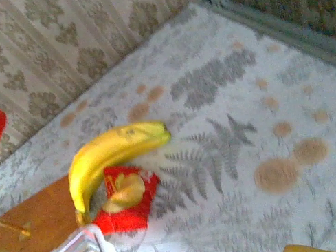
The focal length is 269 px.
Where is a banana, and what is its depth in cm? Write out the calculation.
Position in the image: (109, 156)
Edge pixels: (72, 198), (147, 122)
Apparent size = √((147 − 72)² + (198 − 122)²) = 107 px
Physical size ≈ 13.9 cm
Depth = focal length × physical size ÷ apparent size = 269 × 13.9 ÷ 107 = 34.9 cm
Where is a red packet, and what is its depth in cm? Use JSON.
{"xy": [129, 201], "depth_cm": 31.4}
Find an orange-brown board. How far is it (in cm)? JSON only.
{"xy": [40, 221], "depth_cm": 39.9}
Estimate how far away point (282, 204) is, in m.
0.26
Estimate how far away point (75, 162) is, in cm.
35.2
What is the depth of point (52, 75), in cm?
55.6
